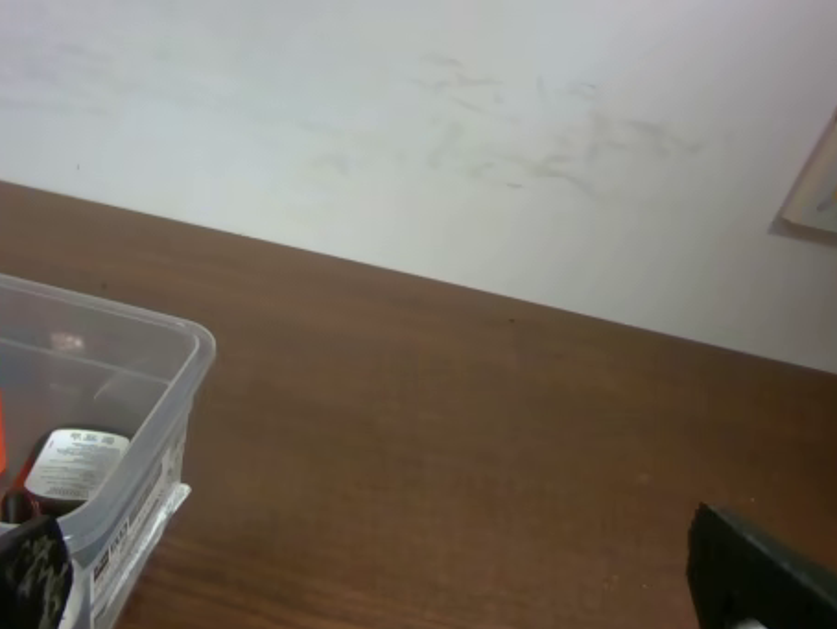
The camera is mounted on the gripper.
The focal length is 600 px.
The distance from the fingertips to the white label @ (x=83, y=452) is 210 mm.
